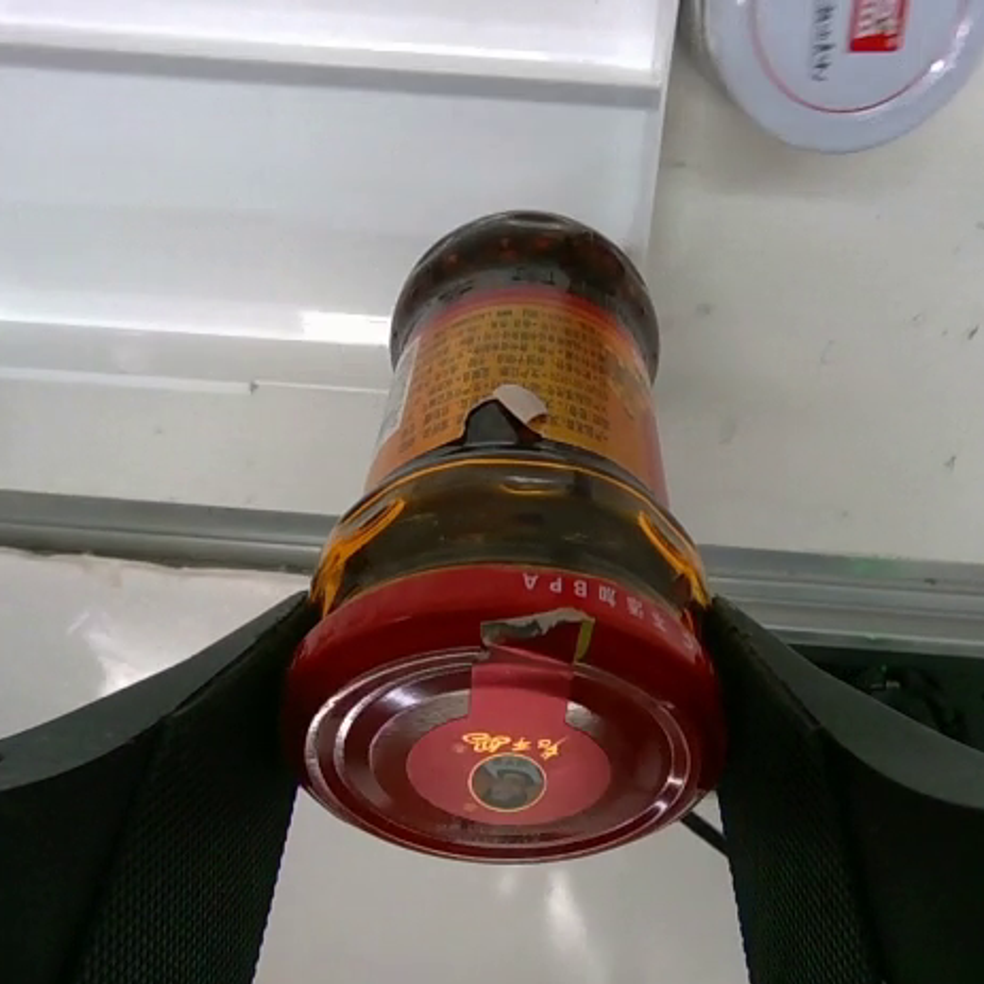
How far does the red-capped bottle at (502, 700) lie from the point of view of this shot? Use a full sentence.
Looking through the camera, the red-capped bottle at (502, 700) is about 11 centimeters away.
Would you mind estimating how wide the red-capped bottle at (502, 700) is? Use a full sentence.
The red-capped bottle at (502, 700) has a width of 5 centimeters.
